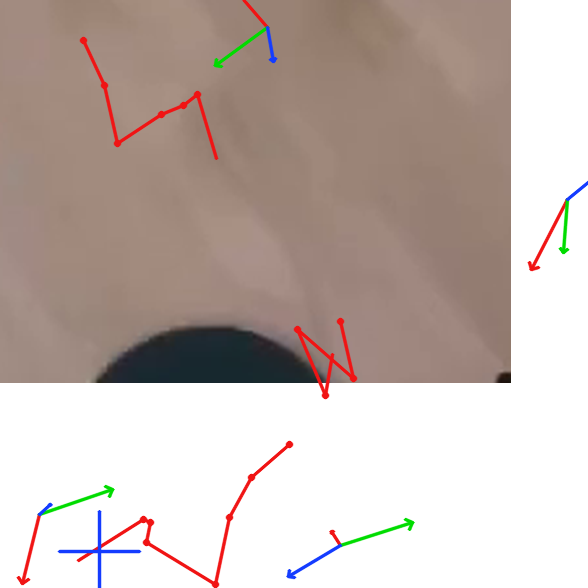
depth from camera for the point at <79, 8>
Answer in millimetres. 259
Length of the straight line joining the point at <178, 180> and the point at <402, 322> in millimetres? 75
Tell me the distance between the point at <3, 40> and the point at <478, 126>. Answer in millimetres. 145
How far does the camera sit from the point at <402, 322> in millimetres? 243
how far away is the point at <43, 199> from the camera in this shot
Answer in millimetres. 236
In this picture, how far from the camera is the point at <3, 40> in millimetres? 251
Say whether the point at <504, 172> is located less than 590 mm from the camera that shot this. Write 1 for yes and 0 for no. 1
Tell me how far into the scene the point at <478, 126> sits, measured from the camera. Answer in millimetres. 269
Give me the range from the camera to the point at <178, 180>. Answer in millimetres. 246
